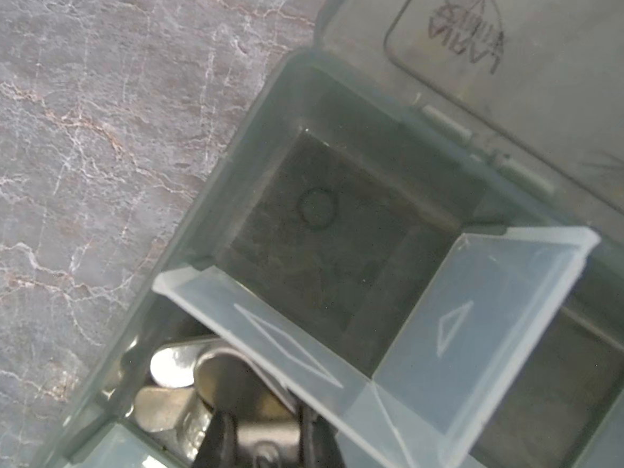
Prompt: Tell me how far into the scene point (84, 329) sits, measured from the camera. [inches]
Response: Looks like 5 in.

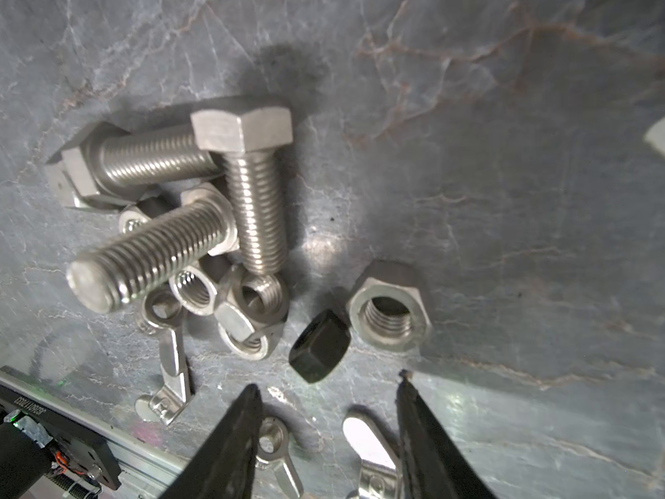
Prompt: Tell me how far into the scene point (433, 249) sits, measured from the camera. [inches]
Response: Looks like 3 in.

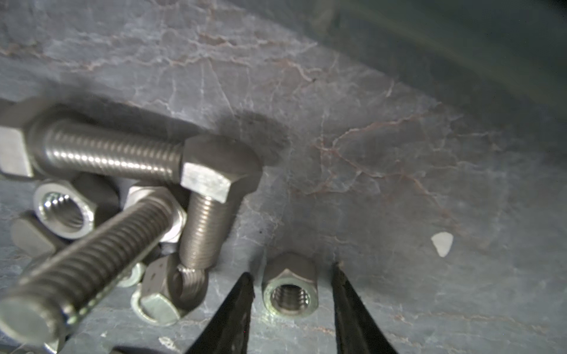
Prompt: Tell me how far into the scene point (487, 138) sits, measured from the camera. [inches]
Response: Looks like 3 in.

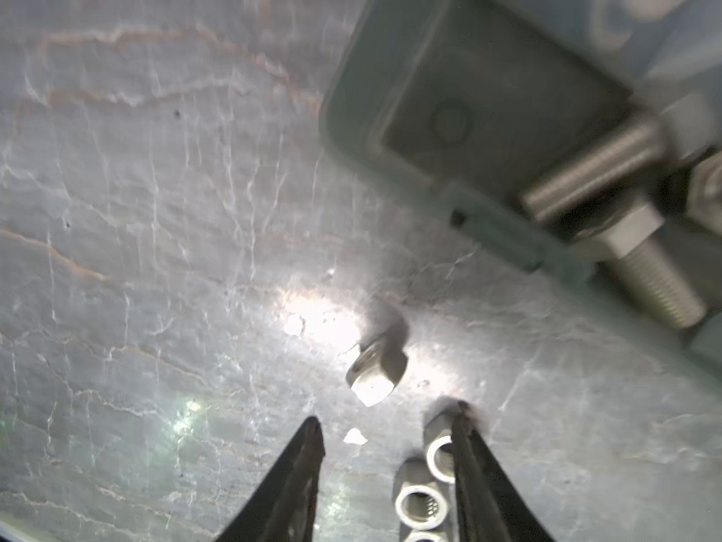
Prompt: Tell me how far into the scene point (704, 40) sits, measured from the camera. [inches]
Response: Looks like 3 in.

